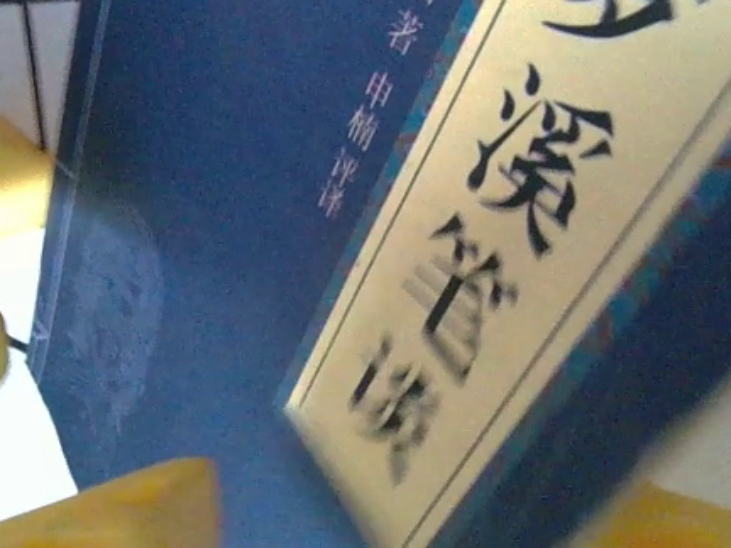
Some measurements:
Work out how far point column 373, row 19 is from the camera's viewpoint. Its depth is about 9.2 cm.
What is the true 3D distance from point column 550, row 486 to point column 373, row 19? 6.5 cm
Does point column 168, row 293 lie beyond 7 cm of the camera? yes
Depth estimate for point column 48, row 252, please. About 16.7 cm.
